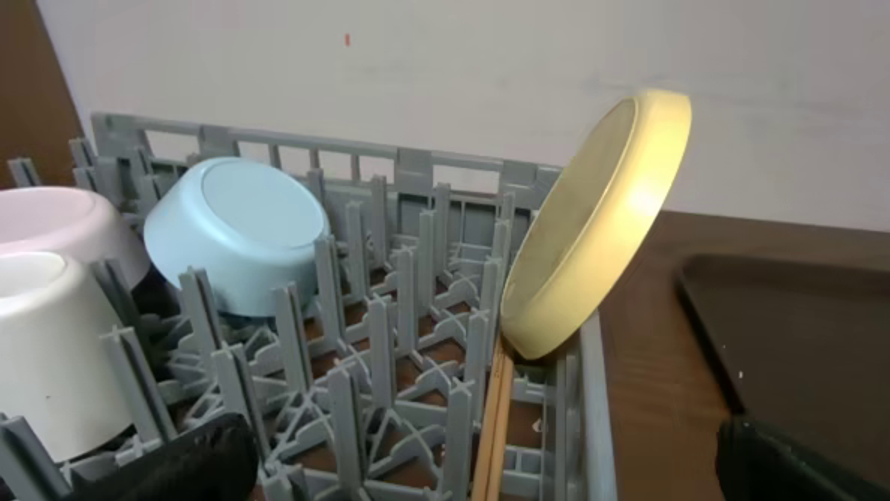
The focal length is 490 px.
With respect to the gripper, is the dish rack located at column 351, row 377 located on the left or on the right? Answer: left
How far do the fingertips need to slide left or right to match up with the light blue bowl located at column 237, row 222? (Unit: centimeters) No need to be exact. Just the number. Count right as positive. Answer: -15
Along the gripper's pointing direction, would the yellow plate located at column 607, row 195 lie beyond a 20cm advance? Write 1 for yes and 0 for no. Answer: 0
do i go right to grab the yellow plate? Write 1 for yes and 0 for no. Answer: 1
